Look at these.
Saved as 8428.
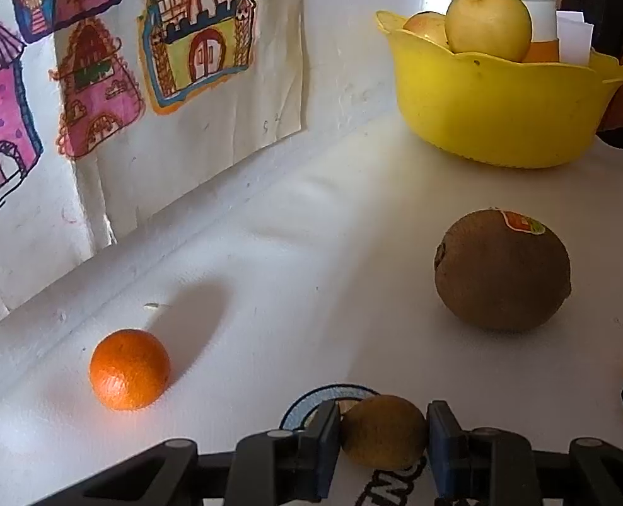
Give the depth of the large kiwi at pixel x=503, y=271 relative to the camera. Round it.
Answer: The camera is separated from the large kiwi at pixel x=503, y=271 by 18 centimetres.
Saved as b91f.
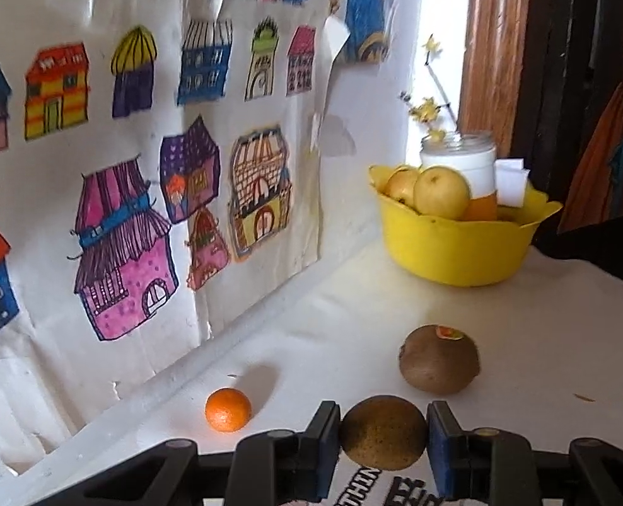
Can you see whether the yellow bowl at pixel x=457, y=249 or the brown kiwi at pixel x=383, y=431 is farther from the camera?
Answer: Of the yellow bowl at pixel x=457, y=249 and the brown kiwi at pixel x=383, y=431, the more remote from the camera is the yellow bowl.
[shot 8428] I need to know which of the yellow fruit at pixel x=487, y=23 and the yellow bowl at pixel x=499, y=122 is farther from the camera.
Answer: In terms of distance to the camera, between the yellow fruit at pixel x=487, y=23 and the yellow bowl at pixel x=499, y=122 the larger belongs to the yellow bowl.
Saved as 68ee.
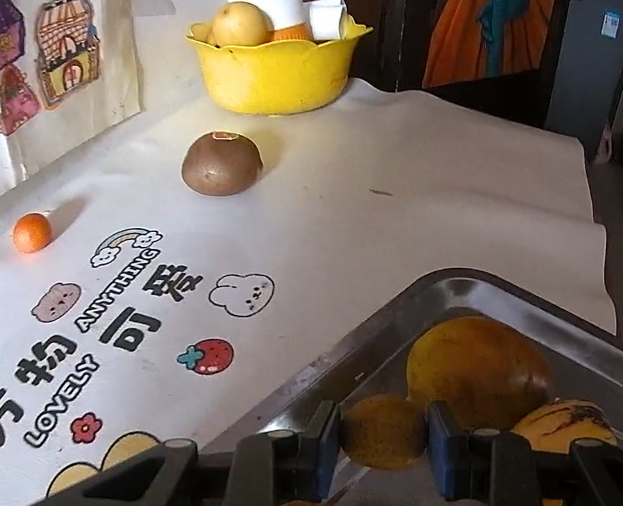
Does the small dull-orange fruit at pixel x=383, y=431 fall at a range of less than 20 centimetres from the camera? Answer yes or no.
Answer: Yes
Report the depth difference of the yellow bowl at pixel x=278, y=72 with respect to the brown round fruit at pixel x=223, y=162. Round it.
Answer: Measured from the camera, the yellow bowl at pixel x=278, y=72 sits behind the brown round fruit at pixel x=223, y=162 by 10 centimetres.
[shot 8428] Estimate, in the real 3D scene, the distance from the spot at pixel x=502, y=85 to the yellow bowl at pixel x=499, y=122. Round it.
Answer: The estimated distance from the yellow bowl at pixel x=499, y=122 to the spot at pixel x=502, y=85 is 3 centimetres.
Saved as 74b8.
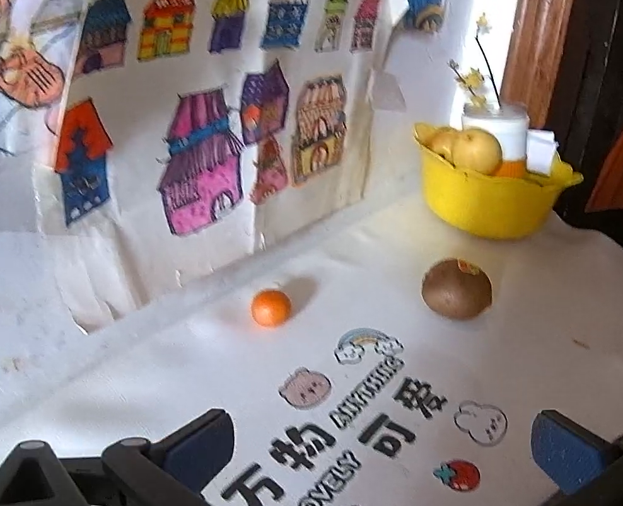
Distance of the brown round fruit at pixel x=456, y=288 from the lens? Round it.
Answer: Measured from the camera, the brown round fruit at pixel x=456, y=288 is 39 centimetres away.
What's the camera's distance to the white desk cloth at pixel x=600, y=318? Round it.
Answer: In this image, the depth of the white desk cloth at pixel x=600, y=318 is roughly 42 centimetres.
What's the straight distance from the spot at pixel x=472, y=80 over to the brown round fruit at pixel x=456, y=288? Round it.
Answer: As the crow flies, the spot at pixel x=472, y=80 to the brown round fruit at pixel x=456, y=288 is 31 centimetres.
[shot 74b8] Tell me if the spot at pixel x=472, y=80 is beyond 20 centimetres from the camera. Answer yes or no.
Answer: Yes
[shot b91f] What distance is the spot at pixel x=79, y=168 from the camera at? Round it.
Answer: The depth of the spot at pixel x=79, y=168 is 25 centimetres.
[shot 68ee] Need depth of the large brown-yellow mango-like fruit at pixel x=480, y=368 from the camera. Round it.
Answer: The distance from the camera to the large brown-yellow mango-like fruit at pixel x=480, y=368 comes out to 18 centimetres.
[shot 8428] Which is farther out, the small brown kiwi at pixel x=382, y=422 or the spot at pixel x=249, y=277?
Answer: Of the pair the small brown kiwi at pixel x=382, y=422 and the spot at pixel x=249, y=277, the one farther out is the spot at pixel x=249, y=277.
